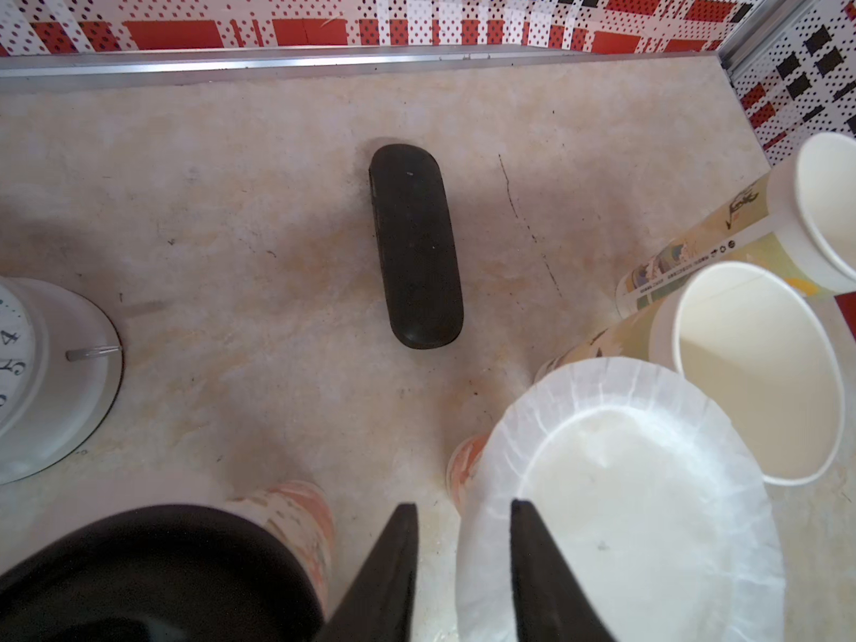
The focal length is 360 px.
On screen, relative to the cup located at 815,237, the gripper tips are lower.
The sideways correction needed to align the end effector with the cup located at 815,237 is 181 mm to the right.
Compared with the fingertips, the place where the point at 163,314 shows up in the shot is higher.
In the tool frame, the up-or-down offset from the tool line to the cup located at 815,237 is 39 mm up.
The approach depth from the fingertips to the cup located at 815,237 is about 119 mm.
